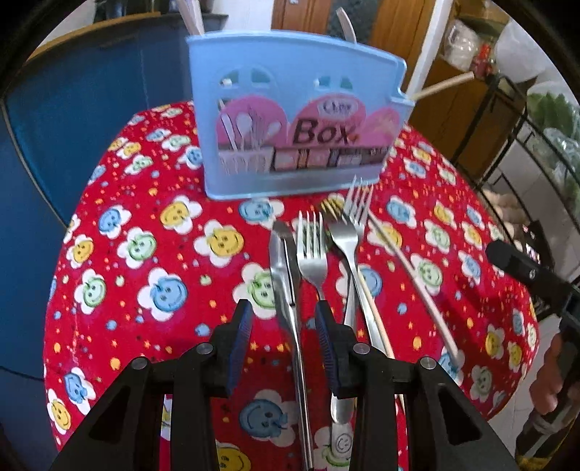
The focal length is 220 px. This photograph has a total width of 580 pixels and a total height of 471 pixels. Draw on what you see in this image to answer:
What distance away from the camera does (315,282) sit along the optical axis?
161mm

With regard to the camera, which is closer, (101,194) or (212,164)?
(212,164)

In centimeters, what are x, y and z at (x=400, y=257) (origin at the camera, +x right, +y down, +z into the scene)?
(10.0, 0.8, 17.7)

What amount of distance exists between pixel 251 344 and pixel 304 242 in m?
0.088

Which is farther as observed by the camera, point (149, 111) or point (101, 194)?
point (149, 111)

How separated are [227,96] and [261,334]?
0.157 metres

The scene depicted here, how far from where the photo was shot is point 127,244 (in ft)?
0.523

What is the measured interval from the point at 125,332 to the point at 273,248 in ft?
0.432

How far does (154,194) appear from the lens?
18.9 cm

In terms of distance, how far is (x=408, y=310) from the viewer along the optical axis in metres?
0.155

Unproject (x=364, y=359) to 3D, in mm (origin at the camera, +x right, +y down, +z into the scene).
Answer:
(29, 41, 72)

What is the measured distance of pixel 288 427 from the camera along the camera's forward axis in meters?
0.105

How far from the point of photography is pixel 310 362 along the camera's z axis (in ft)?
0.426

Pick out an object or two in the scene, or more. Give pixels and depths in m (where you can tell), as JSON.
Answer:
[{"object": "black wire rack", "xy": [526, 145]}, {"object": "pale chopstick", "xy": [413, 275], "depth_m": 0.169}, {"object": "light blue utensil box", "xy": [297, 116], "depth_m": 0.139}, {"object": "red smiley tablecloth", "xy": [145, 261], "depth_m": 0.154}, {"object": "table knife", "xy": [286, 290], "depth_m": 0.154}]

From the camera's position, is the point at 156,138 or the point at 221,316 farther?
the point at 156,138

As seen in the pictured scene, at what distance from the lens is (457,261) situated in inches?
7.39

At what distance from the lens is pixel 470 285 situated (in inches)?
6.77

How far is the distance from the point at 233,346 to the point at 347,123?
169 mm
